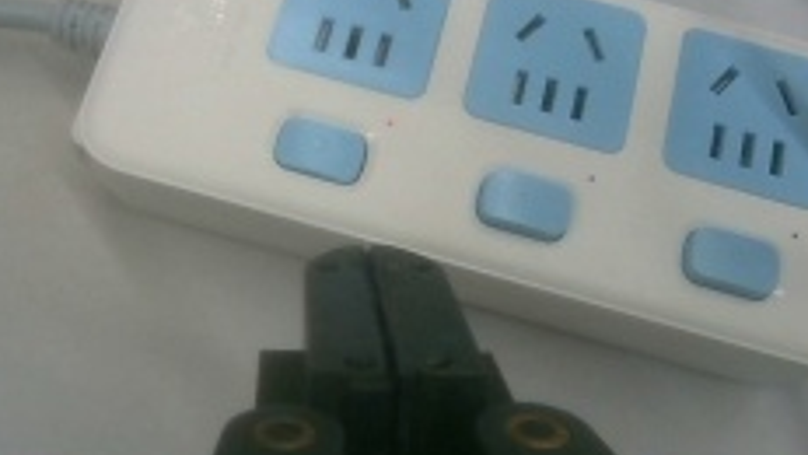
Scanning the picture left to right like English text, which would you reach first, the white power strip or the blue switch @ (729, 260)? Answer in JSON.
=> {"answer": "the white power strip"}
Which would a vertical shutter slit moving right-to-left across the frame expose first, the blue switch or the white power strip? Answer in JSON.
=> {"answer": "the blue switch"}
